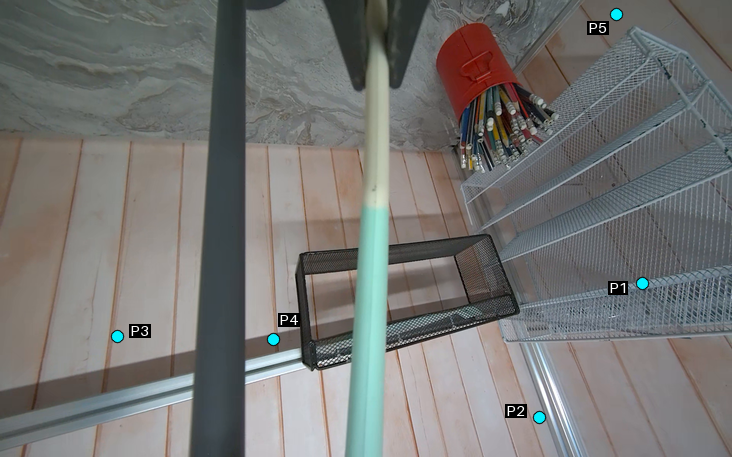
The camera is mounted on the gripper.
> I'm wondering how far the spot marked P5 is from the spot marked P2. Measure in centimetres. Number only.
64.5
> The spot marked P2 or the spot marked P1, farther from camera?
spot marked P2
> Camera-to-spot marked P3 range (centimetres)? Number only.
35.3
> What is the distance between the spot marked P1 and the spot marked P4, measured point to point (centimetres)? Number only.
52.6
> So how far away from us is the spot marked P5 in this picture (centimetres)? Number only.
37.9
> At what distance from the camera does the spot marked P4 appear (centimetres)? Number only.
40.8
